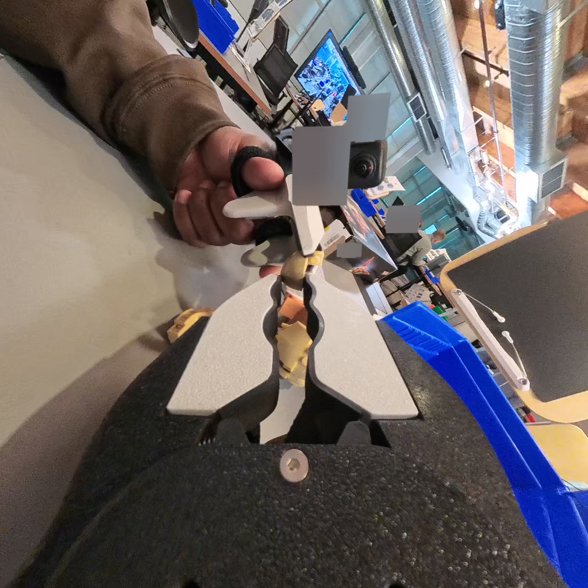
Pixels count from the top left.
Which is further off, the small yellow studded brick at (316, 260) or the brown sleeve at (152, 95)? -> The brown sleeve lies farther out.
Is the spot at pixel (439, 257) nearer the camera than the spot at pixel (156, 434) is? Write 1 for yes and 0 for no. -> 0
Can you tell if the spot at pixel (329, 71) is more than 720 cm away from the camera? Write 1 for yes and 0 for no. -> 0
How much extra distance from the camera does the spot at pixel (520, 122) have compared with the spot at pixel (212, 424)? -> Roughly 289.1 cm.
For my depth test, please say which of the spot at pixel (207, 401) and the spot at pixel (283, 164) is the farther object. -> The spot at pixel (283, 164) is further away.
